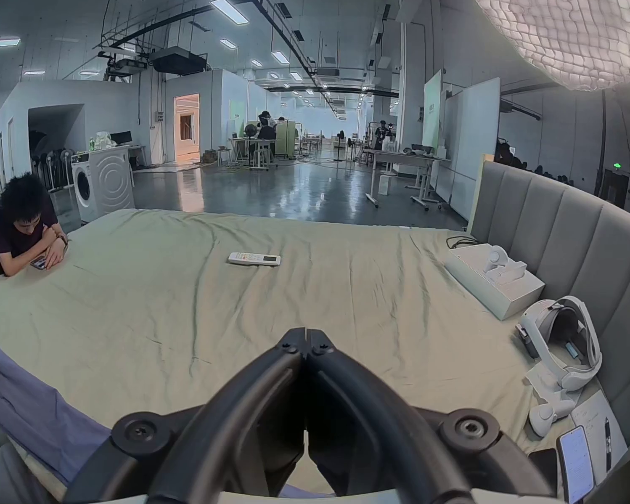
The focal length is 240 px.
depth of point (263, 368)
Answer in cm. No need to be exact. Maybe 7 cm.
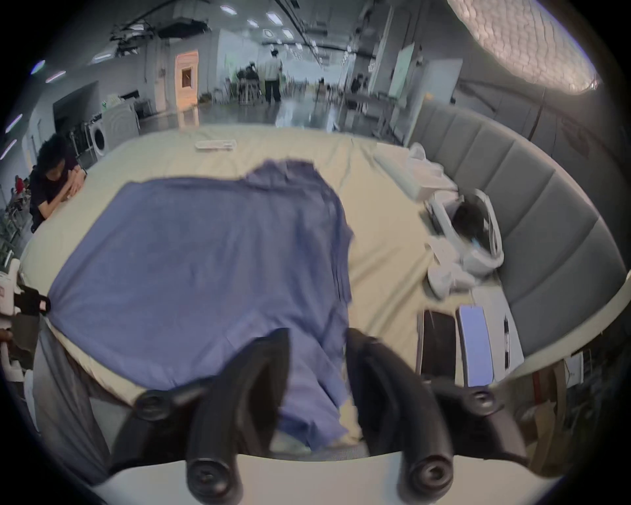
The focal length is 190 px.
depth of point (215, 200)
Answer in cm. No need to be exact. Maybe 37 cm.
